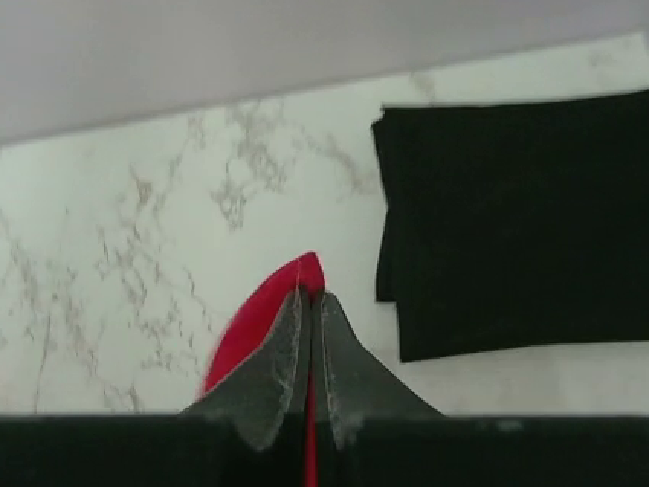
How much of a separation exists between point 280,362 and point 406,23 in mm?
442

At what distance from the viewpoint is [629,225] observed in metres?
0.40

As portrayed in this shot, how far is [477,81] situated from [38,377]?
426 mm

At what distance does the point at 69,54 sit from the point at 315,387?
1.579ft

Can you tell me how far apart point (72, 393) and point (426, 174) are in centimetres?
30.5

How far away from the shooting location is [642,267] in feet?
1.27

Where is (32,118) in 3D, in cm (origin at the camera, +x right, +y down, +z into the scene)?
(-27.0, -11.6, 54.4)

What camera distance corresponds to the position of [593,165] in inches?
17.04

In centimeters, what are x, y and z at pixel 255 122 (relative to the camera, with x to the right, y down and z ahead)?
(-6.2, -10.8, 53.1)

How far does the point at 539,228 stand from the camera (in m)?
0.41

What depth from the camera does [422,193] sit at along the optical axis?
443 mm

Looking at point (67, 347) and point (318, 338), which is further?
point (67, 347)

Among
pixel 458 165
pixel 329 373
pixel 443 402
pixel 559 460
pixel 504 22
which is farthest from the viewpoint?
pixel 504 22

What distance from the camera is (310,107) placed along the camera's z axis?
0.53 metres

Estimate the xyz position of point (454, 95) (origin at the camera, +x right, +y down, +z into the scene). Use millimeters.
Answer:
(112, -128, 510)

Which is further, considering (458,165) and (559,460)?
(458,165)

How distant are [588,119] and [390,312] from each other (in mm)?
215

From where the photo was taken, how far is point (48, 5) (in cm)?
44.5

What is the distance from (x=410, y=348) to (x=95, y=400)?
0.23 m

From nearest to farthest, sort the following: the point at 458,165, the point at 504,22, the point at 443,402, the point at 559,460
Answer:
the point at 559,460 → the point at 443,402 → the point at 458,165 → the point at 504,22

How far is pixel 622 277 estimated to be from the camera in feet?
1.27

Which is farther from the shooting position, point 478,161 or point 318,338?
point 478,161

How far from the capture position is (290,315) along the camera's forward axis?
0.422 ft
